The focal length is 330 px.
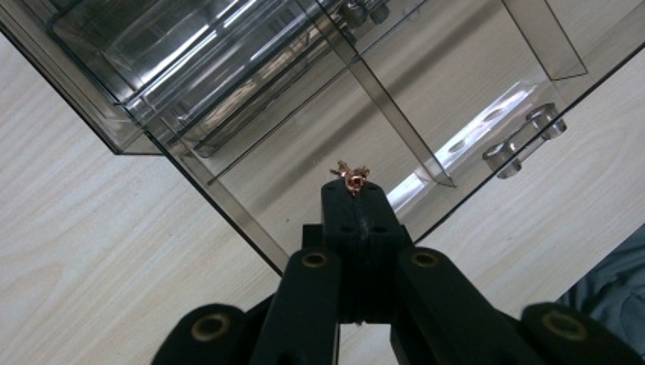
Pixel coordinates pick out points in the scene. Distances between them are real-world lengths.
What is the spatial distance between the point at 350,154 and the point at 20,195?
198 millimetres

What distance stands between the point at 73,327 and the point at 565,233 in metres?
0.328

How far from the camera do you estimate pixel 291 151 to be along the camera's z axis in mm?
206

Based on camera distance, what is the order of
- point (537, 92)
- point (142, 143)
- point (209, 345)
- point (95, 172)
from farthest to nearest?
point (537, 92) → point (95, 172) → point (142, 143) → point (209, 345)

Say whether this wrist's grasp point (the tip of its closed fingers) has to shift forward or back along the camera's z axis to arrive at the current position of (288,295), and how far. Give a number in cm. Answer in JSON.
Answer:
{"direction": "back", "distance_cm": 5.3}

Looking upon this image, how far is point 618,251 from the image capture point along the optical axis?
299 millimetres

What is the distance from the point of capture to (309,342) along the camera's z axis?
5.0cm

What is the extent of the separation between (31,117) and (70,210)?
0.190ft

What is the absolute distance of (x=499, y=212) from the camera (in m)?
0.222

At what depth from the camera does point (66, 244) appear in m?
0.198

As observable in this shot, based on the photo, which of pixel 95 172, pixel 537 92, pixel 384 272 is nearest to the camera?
pixel 384 272

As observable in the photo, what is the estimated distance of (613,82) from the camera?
22.3 cm

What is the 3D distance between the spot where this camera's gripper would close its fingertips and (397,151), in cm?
11.0

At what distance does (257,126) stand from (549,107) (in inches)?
5.91

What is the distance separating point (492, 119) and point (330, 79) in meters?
0.110

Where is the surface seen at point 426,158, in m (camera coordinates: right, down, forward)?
(0.068, -0.016, 0.215)

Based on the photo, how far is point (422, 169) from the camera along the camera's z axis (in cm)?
21.5

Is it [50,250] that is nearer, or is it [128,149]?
[128,149]

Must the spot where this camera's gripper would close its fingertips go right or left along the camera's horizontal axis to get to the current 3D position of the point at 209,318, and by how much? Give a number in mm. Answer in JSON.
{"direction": "left", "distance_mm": 30}

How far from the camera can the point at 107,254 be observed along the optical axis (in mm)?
200

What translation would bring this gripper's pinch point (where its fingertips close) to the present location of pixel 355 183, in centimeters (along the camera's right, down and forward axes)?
(0.3, -0.7, 1.0)

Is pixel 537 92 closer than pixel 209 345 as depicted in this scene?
No

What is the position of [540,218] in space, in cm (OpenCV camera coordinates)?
(15.0, 2.4, 22.6)

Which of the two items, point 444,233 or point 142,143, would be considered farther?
point 444,233

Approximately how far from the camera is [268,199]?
0.207 m

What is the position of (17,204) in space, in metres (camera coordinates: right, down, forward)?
(-0.180, 0.013, 0.193)
